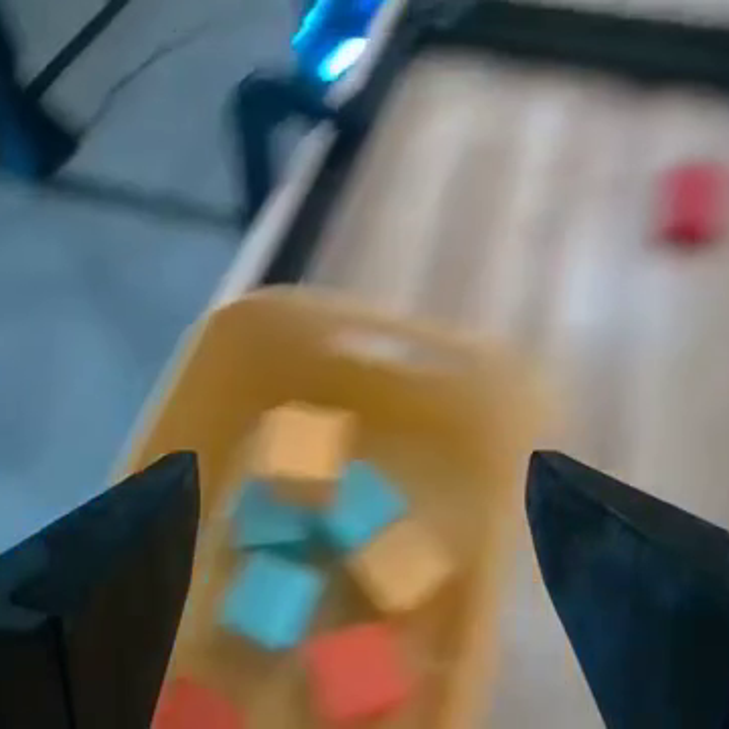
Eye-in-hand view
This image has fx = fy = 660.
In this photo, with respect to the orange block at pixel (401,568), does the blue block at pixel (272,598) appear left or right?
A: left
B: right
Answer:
A: left
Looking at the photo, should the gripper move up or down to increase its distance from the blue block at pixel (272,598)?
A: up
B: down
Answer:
A: up
